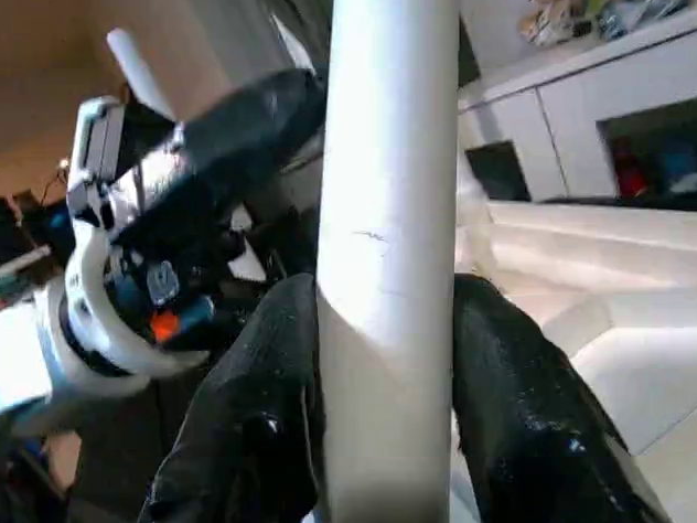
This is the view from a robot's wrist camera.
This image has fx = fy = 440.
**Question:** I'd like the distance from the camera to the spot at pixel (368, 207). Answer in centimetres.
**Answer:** 9.3 cm

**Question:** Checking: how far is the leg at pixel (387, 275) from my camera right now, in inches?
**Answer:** 3.5 in

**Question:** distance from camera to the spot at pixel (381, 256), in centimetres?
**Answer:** 9.1 cm

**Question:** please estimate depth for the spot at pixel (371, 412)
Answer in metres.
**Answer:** 0.086 m

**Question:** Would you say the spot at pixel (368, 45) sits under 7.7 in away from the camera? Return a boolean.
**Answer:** true

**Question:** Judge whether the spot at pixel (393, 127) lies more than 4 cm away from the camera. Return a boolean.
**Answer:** true

